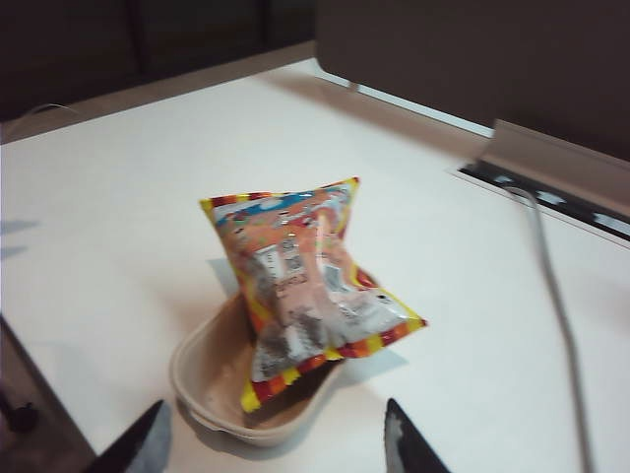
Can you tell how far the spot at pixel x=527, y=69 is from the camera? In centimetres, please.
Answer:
65.3cm
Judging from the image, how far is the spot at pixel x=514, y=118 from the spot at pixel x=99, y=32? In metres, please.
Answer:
2.769m
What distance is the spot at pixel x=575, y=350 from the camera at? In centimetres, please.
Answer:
40.5cm
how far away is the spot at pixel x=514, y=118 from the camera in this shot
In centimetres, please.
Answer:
70.1cm
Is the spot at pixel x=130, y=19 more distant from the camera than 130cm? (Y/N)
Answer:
Y
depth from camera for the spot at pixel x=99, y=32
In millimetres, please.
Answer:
2692mm
